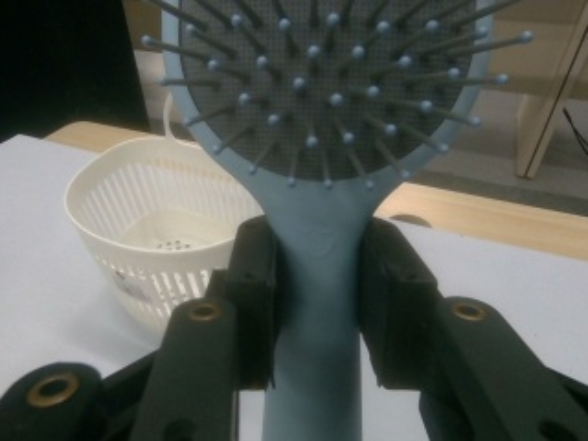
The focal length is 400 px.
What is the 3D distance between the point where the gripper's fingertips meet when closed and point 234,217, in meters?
0.239

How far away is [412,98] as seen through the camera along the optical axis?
3.17 inches

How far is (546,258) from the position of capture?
355mm

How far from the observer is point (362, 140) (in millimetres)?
82

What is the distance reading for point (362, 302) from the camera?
9.1 centimetres

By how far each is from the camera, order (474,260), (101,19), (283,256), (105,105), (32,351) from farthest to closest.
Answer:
(105,105), (101,19), (474,260), (32,351), (283,256)

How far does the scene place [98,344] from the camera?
295mm

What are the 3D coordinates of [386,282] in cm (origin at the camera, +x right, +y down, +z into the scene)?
(1.7, 1.2, 7.6)

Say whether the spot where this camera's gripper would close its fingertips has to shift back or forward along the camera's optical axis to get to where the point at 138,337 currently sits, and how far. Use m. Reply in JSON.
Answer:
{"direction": "forward", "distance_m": 0.187}

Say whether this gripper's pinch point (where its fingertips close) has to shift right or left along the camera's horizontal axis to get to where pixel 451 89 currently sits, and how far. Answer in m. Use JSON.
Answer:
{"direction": "right", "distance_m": 0.027}

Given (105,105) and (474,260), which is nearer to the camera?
(474,260)

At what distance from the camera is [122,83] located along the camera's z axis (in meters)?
1.551

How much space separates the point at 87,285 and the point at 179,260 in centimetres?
16.5

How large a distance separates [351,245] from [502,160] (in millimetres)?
1835

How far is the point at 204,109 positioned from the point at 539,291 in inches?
13.14

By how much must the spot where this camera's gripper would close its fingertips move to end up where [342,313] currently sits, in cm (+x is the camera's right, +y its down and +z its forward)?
(0.7, 1.5, -2.0)

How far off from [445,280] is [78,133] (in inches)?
22.28

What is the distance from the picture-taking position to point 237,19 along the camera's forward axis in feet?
0.240

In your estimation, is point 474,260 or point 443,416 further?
point 474,260

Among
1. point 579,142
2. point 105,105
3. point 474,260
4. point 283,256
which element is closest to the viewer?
point 283,256

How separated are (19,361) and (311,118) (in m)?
0.316

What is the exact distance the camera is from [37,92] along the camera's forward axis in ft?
4.189

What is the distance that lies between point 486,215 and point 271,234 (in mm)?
402

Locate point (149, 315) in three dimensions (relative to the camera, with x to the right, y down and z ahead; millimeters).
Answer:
(-102, 67, 277)

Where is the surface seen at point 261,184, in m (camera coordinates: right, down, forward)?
(-0.007, -0.008, 0.086)

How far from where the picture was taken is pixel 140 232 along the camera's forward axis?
356mm

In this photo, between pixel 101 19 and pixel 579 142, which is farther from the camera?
pixel 579 142
